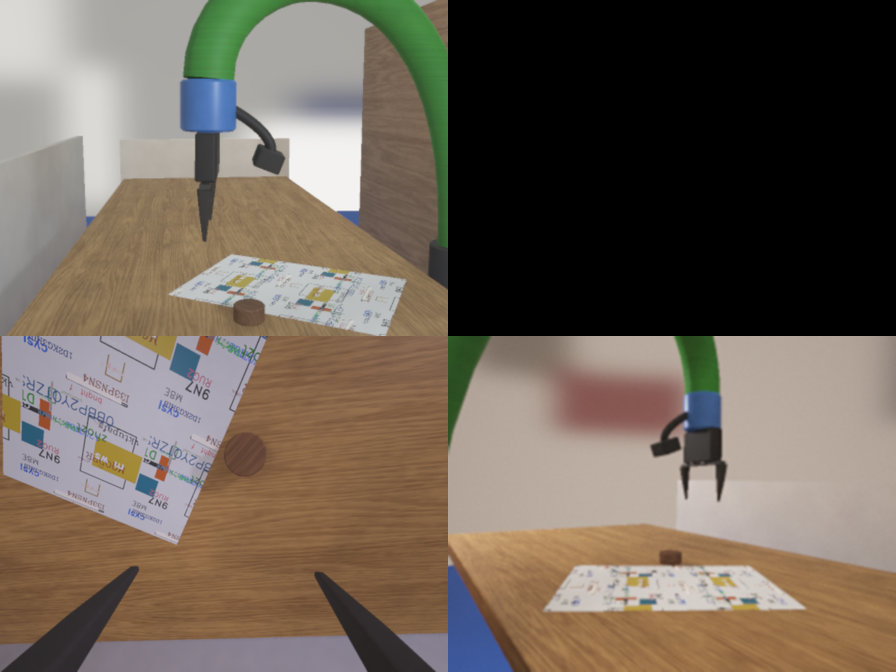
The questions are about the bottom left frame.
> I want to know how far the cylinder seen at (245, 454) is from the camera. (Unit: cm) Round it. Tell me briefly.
Measured from the camera, the cylinder seen at (245, 454) is 16 cm away.
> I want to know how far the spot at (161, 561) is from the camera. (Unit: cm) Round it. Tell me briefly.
Measured from the camera, the spot at (161, 561) is 24 cm away.
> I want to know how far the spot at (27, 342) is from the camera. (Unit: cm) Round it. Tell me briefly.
Measured from the camera, the spot at (27, 342) is 15 cm away.
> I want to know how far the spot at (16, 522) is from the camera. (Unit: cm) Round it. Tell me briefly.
Measured from the camera, the spot at (16, 522) is 22 cm away.
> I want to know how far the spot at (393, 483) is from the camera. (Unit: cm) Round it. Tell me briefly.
Measured from the camera, the spot at (393, 483) is 19 cm away.
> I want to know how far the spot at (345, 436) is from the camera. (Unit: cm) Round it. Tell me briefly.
Measured from the camera, the spot at (345, 436) is 17 cm away.
